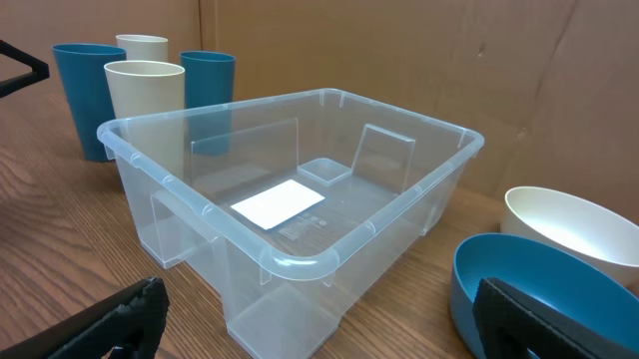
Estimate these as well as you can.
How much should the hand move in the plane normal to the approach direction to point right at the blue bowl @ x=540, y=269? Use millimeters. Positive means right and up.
241, -163

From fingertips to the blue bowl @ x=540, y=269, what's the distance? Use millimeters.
355

